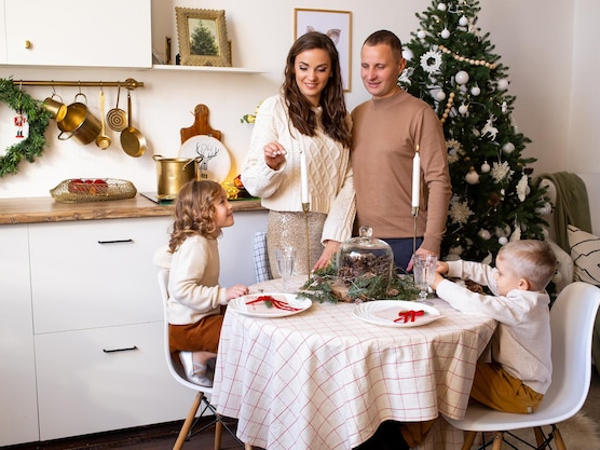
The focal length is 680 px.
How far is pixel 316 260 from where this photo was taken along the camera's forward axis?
2607 mm

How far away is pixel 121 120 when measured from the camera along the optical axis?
320 cm

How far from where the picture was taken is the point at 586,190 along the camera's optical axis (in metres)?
3.76

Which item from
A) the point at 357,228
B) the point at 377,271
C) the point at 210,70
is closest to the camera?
the point at 377,271

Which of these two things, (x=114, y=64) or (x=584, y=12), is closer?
(x=114, y=64)

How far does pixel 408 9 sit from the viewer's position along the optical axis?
3634mm

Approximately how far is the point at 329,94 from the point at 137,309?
1.15 metres

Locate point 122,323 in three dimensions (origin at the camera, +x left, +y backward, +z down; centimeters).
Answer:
(72, -276, 40)

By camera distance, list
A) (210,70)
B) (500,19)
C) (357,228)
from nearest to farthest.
(357,228), (210,70), (500,19)

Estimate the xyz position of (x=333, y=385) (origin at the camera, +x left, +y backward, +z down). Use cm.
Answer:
(-9, -171, 41)

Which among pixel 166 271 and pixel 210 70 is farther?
pixel 210 70

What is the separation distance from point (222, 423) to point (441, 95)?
1792 mm

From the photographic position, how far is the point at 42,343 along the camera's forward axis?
2662 millimetres

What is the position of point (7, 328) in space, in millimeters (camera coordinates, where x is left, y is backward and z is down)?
(1115, -2613, 394)

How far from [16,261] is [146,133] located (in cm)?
94

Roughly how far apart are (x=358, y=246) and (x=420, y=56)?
60.2 inches

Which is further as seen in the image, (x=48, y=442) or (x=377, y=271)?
(x=48, y=442)

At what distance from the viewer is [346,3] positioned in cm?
352

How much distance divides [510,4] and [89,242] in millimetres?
2702

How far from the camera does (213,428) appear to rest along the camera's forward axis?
2.88 m

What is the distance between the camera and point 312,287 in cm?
209

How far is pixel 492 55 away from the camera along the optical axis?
3254 millimetres

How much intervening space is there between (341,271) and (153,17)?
68.6 inches
